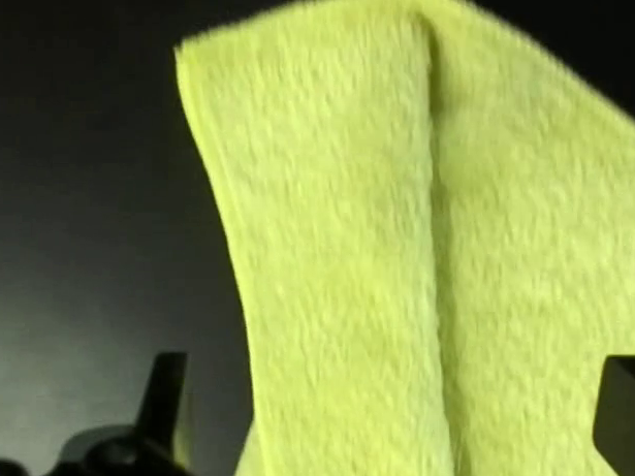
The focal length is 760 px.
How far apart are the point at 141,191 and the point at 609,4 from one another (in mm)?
152

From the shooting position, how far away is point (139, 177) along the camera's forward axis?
0.810 feet

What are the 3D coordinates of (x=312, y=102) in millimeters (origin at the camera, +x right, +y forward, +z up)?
(-2, 232, 41)

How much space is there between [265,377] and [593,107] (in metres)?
0.127

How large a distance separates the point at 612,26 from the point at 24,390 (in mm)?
225

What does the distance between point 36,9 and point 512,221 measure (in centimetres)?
16.4

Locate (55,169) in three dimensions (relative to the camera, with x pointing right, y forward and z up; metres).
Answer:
(-0.088, 0.247, 0.023)

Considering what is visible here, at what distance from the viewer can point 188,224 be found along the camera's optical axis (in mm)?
249

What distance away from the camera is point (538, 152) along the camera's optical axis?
0.233 metres

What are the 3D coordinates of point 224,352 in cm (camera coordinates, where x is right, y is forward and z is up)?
(-3.2, 25.5, -3.9)

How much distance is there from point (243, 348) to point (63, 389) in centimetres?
6.7

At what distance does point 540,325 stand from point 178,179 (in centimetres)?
12.3

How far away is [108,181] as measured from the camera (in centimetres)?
24.7

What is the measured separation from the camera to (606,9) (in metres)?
0.232

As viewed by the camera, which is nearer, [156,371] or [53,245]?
[156,371]

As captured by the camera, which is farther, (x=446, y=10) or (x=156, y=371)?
(x=446, y=10)

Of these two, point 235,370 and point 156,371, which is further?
point 235,370

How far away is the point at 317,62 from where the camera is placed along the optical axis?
23.1 cm

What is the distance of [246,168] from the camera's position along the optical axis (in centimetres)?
23.6

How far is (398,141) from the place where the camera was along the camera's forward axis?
0.227 m

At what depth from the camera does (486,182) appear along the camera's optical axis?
0.233 meters
